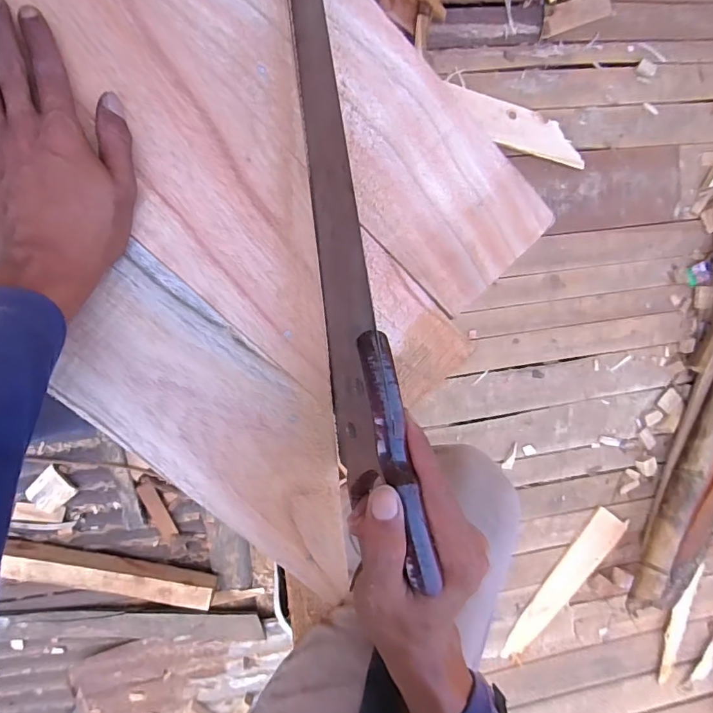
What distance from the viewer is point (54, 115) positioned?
27.1cm

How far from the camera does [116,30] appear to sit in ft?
0.98

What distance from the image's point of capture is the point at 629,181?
1298mm

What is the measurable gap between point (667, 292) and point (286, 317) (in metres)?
1.36

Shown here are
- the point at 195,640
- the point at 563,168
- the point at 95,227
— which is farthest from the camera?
the point at 195,640

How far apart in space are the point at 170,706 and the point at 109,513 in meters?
0.73

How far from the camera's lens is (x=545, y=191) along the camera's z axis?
125.0cm

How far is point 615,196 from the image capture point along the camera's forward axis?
4.290 feet

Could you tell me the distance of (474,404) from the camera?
1261 millimetres

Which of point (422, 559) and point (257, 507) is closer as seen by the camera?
point (422, 559)

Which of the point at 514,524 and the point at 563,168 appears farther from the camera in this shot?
the point at 563,168

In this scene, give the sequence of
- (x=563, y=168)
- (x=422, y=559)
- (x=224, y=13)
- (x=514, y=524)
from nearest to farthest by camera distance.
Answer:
(x=422, y=559)
(x=224, y=13)
(x=514, y=524)
(x=563, y=168)

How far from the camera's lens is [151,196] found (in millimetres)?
316

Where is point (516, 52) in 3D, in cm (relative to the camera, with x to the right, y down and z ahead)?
(39.3, -75.5, 121.2)

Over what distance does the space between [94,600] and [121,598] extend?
88mm

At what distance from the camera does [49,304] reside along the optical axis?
9.71 inches

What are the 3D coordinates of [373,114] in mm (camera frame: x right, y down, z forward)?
(12, -179, 354)

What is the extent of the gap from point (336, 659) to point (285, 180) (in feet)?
1.14

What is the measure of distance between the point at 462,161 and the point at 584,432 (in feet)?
3.85

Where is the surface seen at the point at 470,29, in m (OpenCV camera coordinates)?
(0.275, -0.800, 1.188)

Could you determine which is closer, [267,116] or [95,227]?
[95,227]

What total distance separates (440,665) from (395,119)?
366 mm

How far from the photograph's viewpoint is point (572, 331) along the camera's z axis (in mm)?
1314
